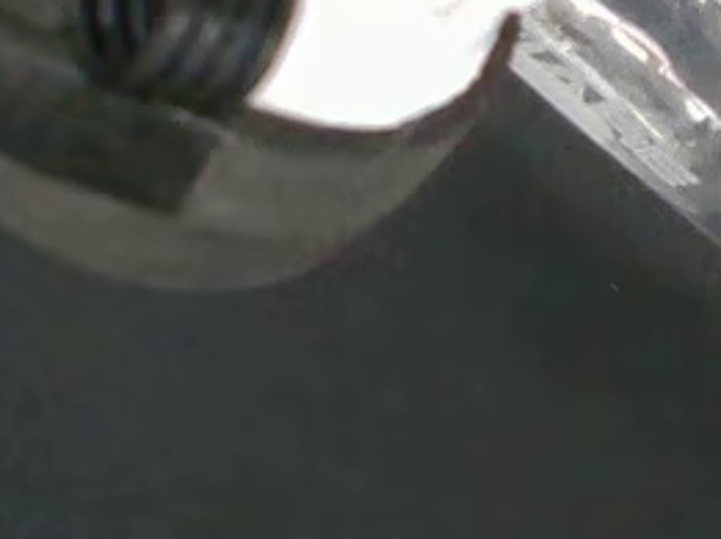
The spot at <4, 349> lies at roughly 9.6 inches from the camera.
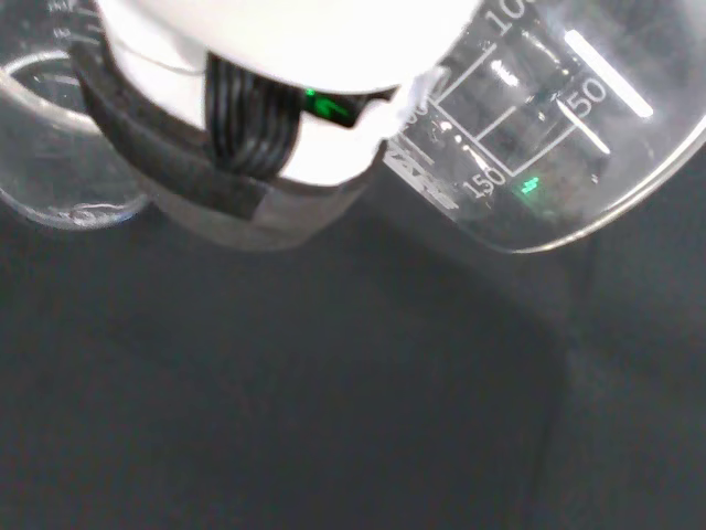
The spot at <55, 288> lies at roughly 9.1 inches from the camera.
